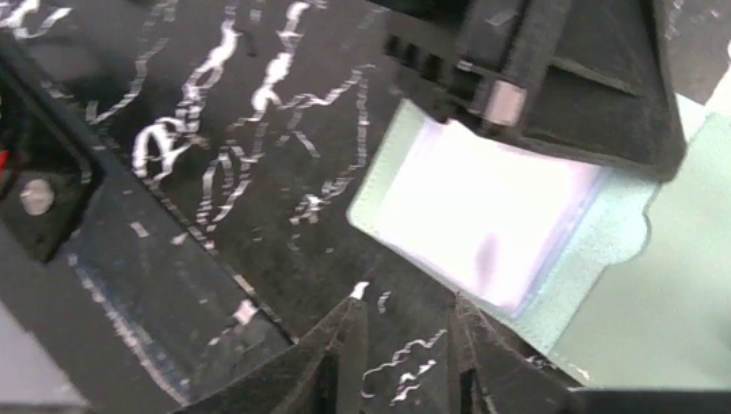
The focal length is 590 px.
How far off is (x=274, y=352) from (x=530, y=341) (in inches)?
4.83

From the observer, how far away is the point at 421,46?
0.508 ft

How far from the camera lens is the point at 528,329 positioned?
0.709ft

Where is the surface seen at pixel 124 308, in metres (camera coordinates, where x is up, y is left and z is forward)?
(-0.054, 0.127, 0.325)

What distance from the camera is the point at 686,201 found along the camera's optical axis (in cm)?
19.3

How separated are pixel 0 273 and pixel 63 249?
0.189 ft

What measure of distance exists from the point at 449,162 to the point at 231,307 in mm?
134

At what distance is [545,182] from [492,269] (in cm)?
3.7

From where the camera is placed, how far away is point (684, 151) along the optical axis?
181 mm

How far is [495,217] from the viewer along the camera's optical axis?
0.212m

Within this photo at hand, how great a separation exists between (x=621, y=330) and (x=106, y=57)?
0.947 ft

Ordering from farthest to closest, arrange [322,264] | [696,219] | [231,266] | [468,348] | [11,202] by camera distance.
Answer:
[11,202]
[231,266]
[322,264]
[696,219]
[468,348]

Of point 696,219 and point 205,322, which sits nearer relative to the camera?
point 696,219

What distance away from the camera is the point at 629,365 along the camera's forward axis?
200mm

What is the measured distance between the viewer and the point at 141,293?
32.0 cm

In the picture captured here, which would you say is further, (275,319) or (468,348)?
(275,319)

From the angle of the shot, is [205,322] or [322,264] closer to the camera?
[322,264]

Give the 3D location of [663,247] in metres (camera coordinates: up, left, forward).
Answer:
(-0.014, -0.105, 0.196)

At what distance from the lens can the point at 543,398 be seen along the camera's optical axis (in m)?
0.076

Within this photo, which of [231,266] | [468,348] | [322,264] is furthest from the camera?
[231,266]

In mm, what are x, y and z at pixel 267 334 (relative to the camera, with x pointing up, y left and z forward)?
(-60, 45, 280)

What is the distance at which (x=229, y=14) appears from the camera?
291mm

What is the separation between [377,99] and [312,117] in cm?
3.3
